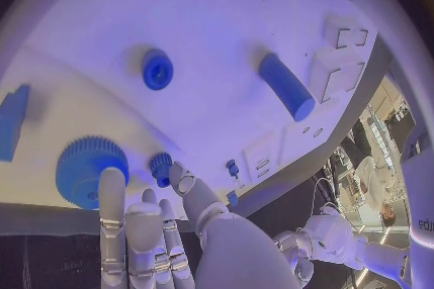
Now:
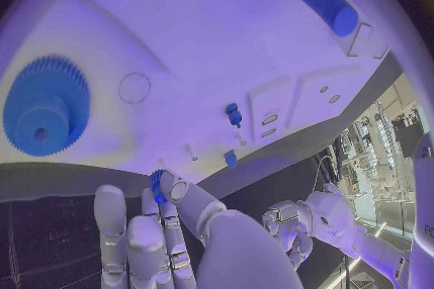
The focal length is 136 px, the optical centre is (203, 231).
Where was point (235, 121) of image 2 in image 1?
[233, 174]
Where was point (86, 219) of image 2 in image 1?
[98, 253]
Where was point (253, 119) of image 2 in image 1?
[248, 167]
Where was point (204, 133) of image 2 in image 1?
[209, 183]
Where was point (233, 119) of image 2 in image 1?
[232, 172]
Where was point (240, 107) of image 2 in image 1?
[237, 161]
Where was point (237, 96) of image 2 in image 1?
[234, 153]
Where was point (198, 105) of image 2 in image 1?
[204, 165]
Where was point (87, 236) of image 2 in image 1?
[99, 269]
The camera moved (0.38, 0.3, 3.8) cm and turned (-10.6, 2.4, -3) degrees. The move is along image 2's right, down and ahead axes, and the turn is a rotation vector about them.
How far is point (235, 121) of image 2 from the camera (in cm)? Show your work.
Match in image 1: (233, 174)
Lens distortion: too large to triangulate
Estimated depth ~ 12.9 cm
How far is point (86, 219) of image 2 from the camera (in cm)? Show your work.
Match in image 1: (98, 253)
Lens distortion: too large to triangulate
Estimated depth ~ 52.1 cm
